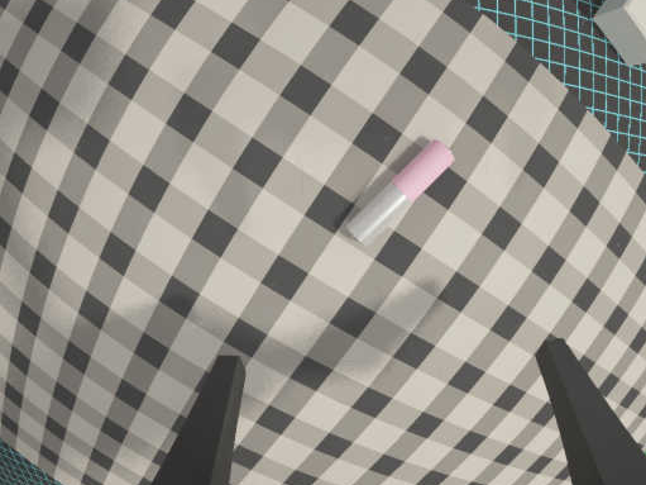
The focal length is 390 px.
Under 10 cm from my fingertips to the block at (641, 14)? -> Nope
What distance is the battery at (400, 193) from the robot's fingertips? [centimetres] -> The gap from the gripper tips to the battery at (400, 193) is around 5.5 cm.
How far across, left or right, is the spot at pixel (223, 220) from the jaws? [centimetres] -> The side offset from the fingertips to the spot at pixel (223, 220) works out to 5.9 cm left.
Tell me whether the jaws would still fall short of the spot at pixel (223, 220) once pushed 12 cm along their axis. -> Nope
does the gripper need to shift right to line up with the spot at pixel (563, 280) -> Yep
